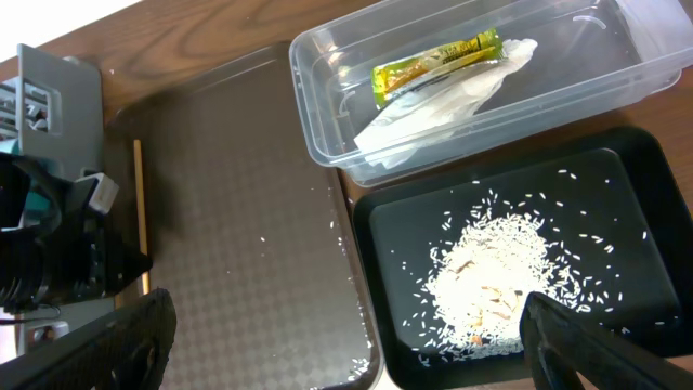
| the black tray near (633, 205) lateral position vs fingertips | 266 millimeters to the right |
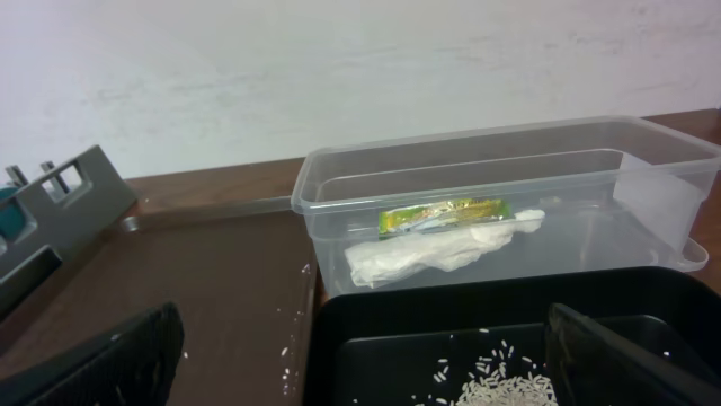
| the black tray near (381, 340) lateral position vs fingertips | 18 millimeters to the right |
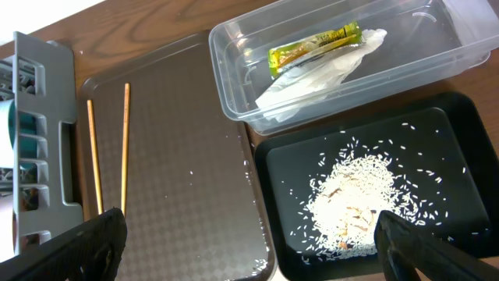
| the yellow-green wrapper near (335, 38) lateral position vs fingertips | 121 millimeters to the right |
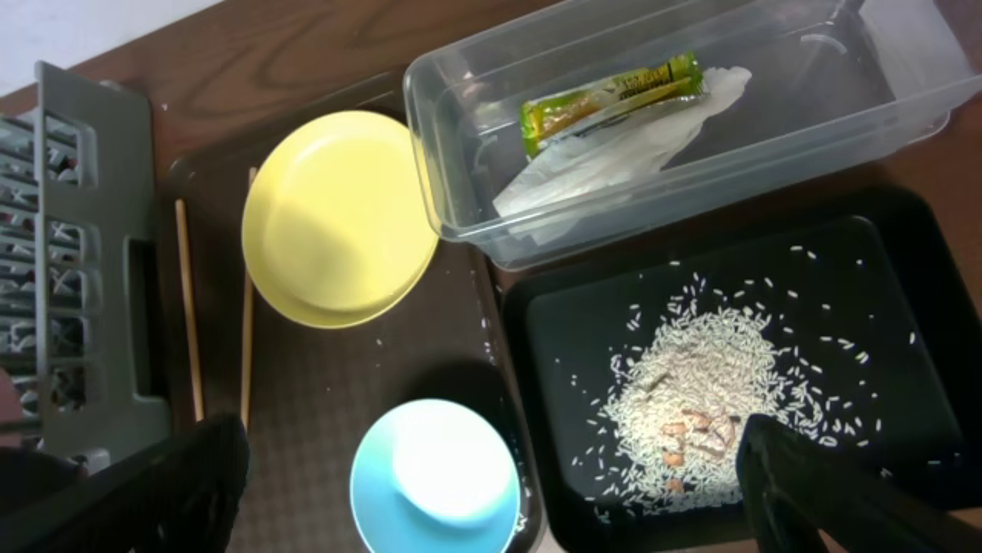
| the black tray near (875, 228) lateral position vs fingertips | 260 millimeters to the right |
